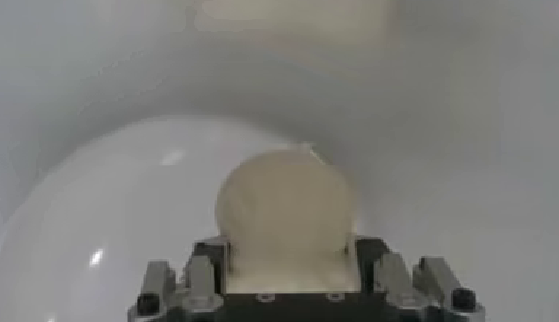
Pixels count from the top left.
Prompt: I'm trying to figure out if point (108, 54) or point (546, 0) is closer to the camera. Which?
Response: point (108, 54)

Prompt: is the camera less than 600 millimeters away from point (373, 79)
(Y/N)
Response: Y

Prompt: How far from the camera would you say point (454, 12) is?
Response: 430 millimeters

Prompt: Determine whether point (288, 53) is positioned at a distance of less than 600 millimeters from the camera. (Y/N)
Response: Y

Prompt: How far does point (454, 12) sit from point (459, 41)?
Response: 27 millimeters

Prompt: Quick one: depth of point (478, 226)?
Response: 444 millimeters

